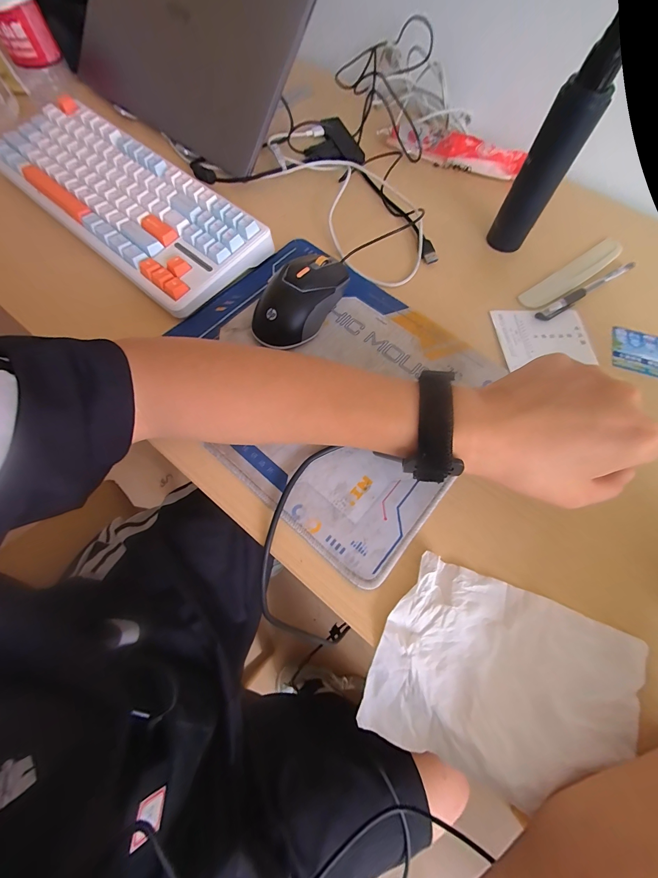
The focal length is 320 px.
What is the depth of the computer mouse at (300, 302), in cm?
31.4
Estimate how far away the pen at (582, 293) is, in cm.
34.9
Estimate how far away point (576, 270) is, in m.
0.358
